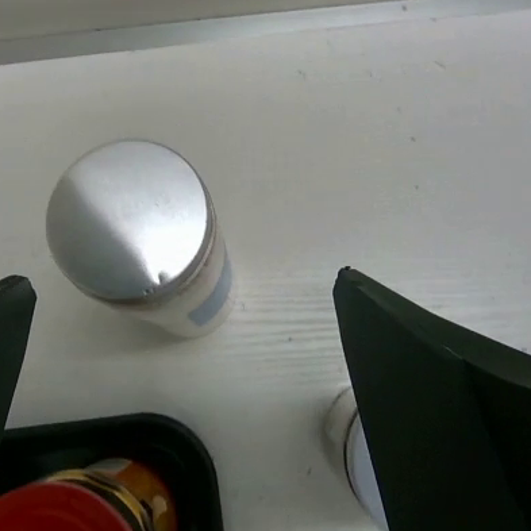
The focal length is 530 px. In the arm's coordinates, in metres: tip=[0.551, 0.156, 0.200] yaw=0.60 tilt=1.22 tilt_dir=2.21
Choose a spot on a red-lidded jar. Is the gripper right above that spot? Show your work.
Red-lidded jar: pixel (69, 511)
Going straight down, the gripper lands at: (227, 350)
Error right in the picture ≈ -0.042 m
Error up in the picture ≈ -0.063 m
Picture right, in the arm's axes = (cos(yaw), sin(yaw)) = (cos(0.60), sin(0.60)) = (0.825, 0.565)
Picture up, in the arm's axes = (-sin(yaw), cos(yaw)) = (-0.565, 0.825)
Move = error right * picture right + error up * picture up = -0.042 * (0.825, 0.565) + (-0.063) * (-0.565, 0.825) = (0.001, -0.076) m
New position = tip + move = (0.551, 0.156) + (0.001, -0.076) = (0.552, 0.080) m
Length of the move = sqrt(0.001^2 + (-0.076)^2) = 0.076 m
Lined up (within 0.02 m)? 0.076 >= 0.02, so no
